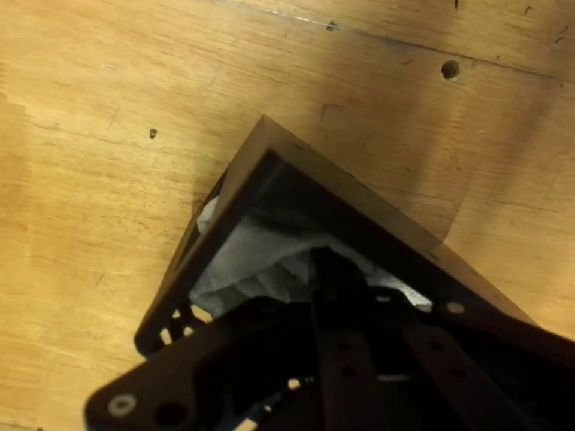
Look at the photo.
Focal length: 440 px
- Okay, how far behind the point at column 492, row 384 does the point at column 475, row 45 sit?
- 15.8 cm behind.
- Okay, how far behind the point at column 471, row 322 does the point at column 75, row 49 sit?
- 11.5 cm behind.
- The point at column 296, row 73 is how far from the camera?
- Maybe 24.4 cm.
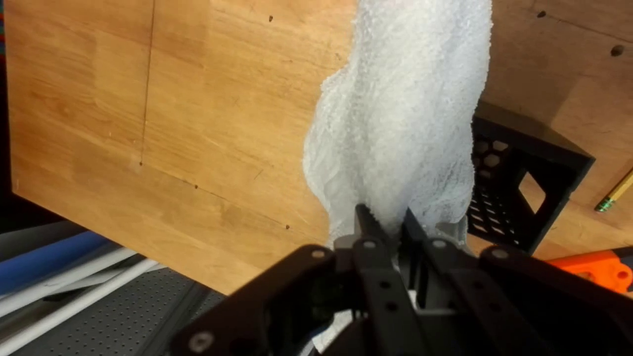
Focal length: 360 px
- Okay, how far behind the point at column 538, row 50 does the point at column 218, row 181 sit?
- 14.5 cm behind.
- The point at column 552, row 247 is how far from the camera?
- Maybe 38.0 cm.
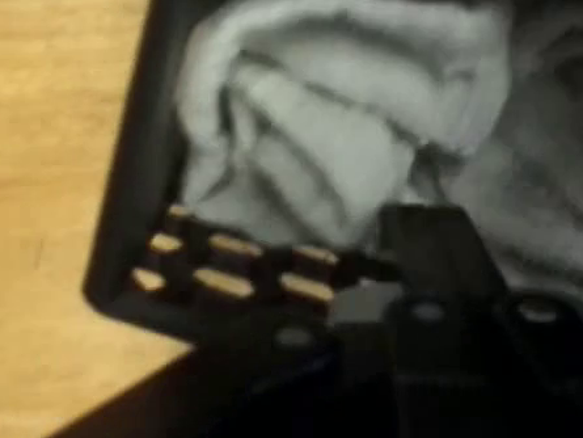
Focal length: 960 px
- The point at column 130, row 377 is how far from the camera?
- Maybe 31.2 cm.
